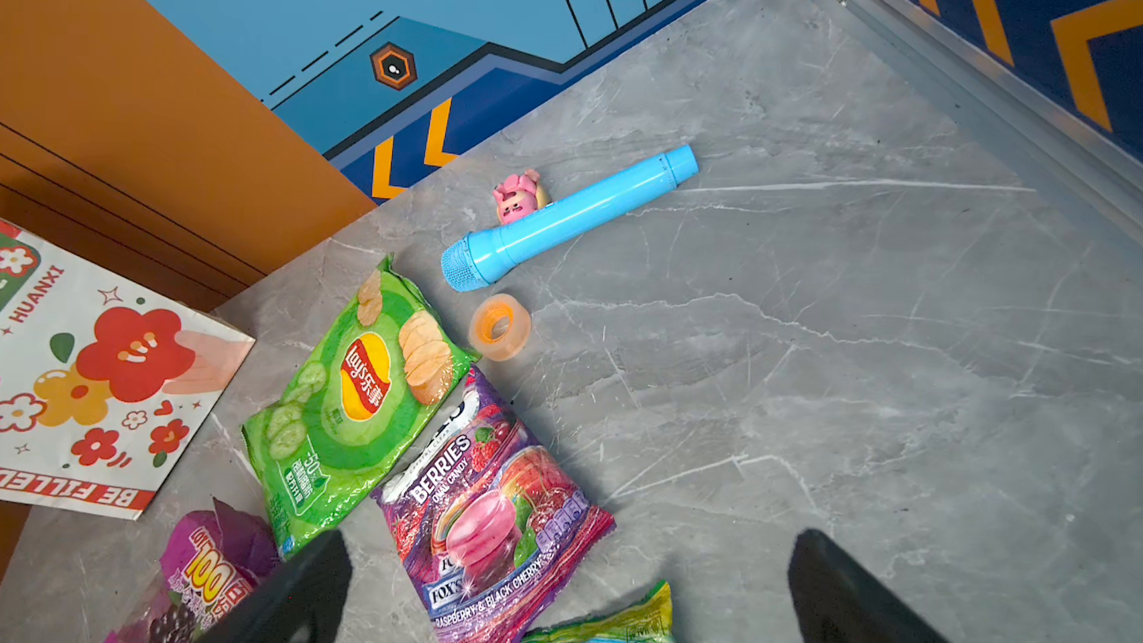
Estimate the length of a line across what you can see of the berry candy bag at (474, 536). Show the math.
Actual size ≈ 13.2 cm
Edge pixels: (396, 476), (553, 598)
Apparent size = √((553 − 396)² + (598 − 476)²) = 199 px
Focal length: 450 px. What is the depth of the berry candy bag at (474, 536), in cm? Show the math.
Distance = focal length × actual size / apparent size = 450 × 13.2 / 199 = 29.8 cm
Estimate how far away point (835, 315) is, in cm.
28.6
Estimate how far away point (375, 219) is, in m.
0.564
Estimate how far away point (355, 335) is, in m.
0.443
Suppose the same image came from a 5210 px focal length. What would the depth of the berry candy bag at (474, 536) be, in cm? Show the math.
Distance = focal length × actual size / apparent size = 5210 × 13.2 / 199 = 345.6 cm
